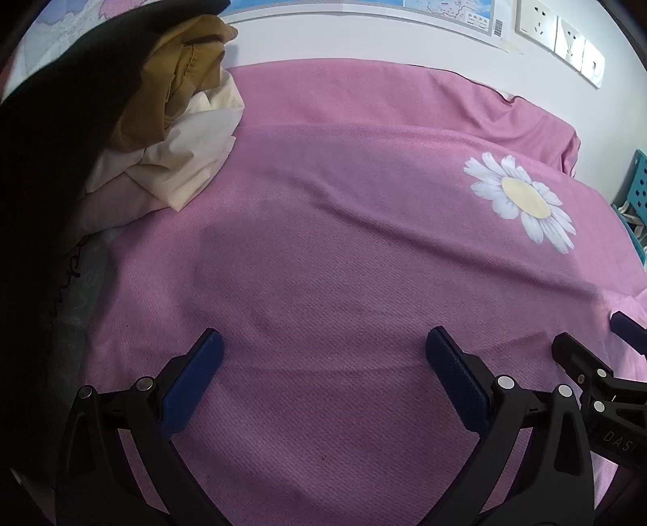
Let me know the depth of point 281,411. Report lengths in cm. Answer in a sentence. Answer: Along the camera's viewing axis, point 281,411 is 9.5 cm out.
How far away from the viewer does point 332,109 sit? Report lengths in cm. Answer in a sentence. Answer: The z-distance from the camera to point 332,109 is 28.7 cm.
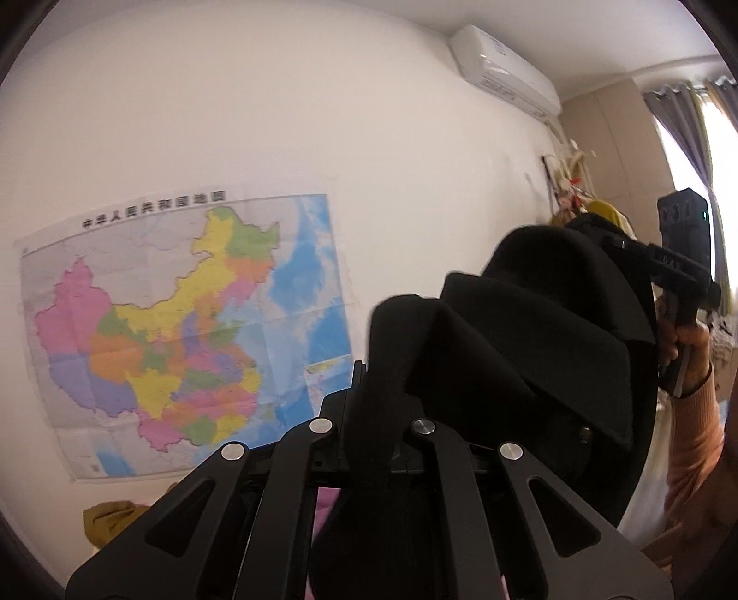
Let me know the depth of point 151,444. Report lengths in cm. Answer in a sentence. Answer: Along the camera's viewing axis, point 151,444 is 44.4 cm out.
How far away from the viewer does point 556,103 sit? Report lengths in cm. Answer in a sentence. Answer: The z-distance from the camera to point 556,103 is 107.1 cm.
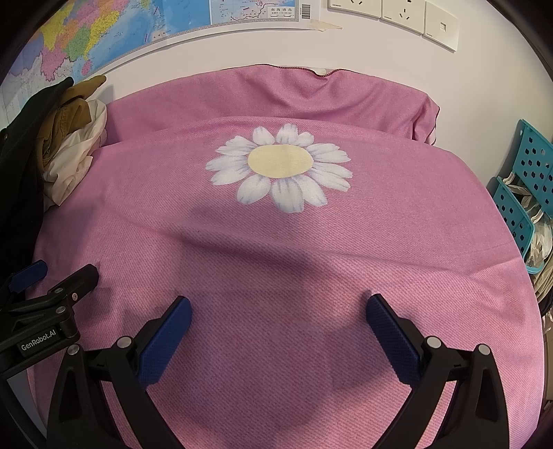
Let me know the depth of point 378,241. Report lengths in cm. Answer in a sentence. Answer: Along the camera's viewing axis, point 378,241 is 14.1 cm out.
How far away from the viewer does point 400,308 sit? Report lengths in cm. Answer in a sentence. Answer: The z-distance from the camera to point 400,308 is 11.0 cm.
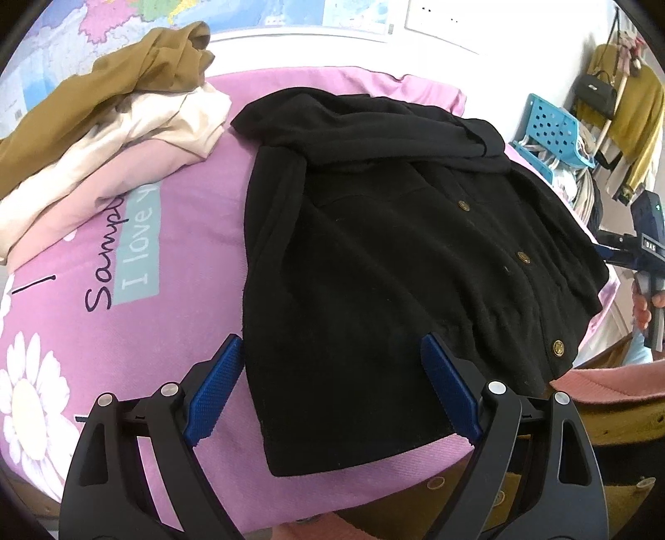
Let me know the depth of point 278,84. Report lengths in cm. Answer in a sentence. Answer: Along the camera's viewing axis, point 278,84 is 38.0 cm out.
How far away from the viewer does point 278,341 sit? Report lengths in cm. Answer in a sentence. Answer: The z-distance from the camera to point 278,341 is 12.2 cm.
